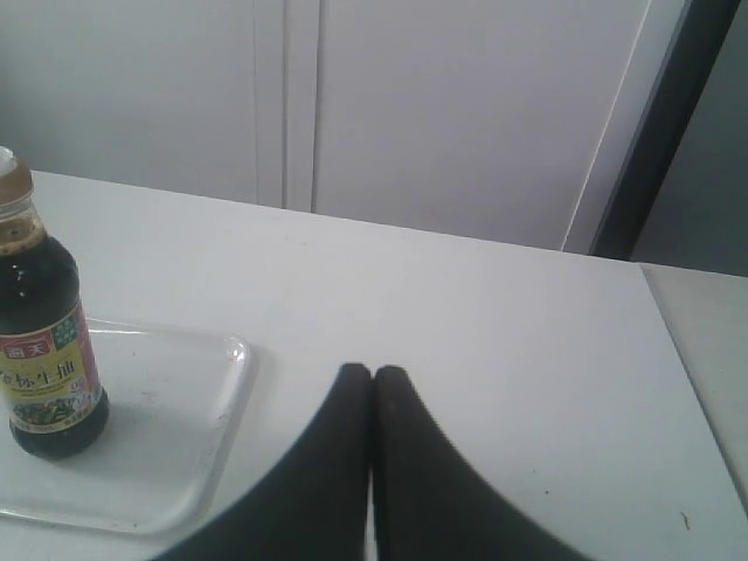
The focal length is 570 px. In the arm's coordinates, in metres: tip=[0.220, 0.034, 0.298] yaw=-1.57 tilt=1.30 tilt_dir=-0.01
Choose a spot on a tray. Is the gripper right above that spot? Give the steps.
Tray: at (187, 433)
Spot straight below the gripper: below the picture
Gap right in the picture ≈ -0.132 m
Gap up in the picture ≈ 0.217 m
Picture right, in the arm's axes = (cos(yaw), sin(yaw)) = (cos(-1.57), sin(-1.57)) = (0.001, -1.000)
Picture up, in the arm's axes = (-sin(yaw), cos(yaw)) = (1.000, 0.001)
Move = gap right * picture right + gap up * picture up = -0.132 * (0.001, -1.000) + 0.217 * (1.000, 0.001) = (0.217, 0.132) m
Target = tip + move = (0.220, 0.034) + (0.217, 0.132) = (0.437, 0.166) m
Distance to move = sqrt(0.217^2 + 0.132^2) = 0.254 m
Lined up (within 0.02 m)? 0.254 >= 0.02, so no
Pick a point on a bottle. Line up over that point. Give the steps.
Bottle: at (44, 362)
Spot straight below the gripper: below the picture
Gap right in the picture ≈ -0.204 m
Gap up in the picture ≈ 0.190 m
Picture right, in the arm's axes = (cos(yaw), sin(yaw)) = (cos(-1.57), sin(-1.57)) = (0.001, -1.000)
Picture up, in the arm's axes = (-sin(yaw), cos(yaw)) = (1.000, 0.001)
Move = gap right * picture right + gap up * picture up = -0.204 * (0.001, -1.000) + 0.190 * (1.000, 0.001) = (0.190, 0.204) m
Target = tip + move = (0.220, 0.034) + (0.190, 0.204) = (0.410, 0.238) m
Distance to move = sqrt(0.190^2 + 0.204^2) = 0.279 m
Lined up before moving (within 0.02 m)? 0.279 >= 0.02, so no
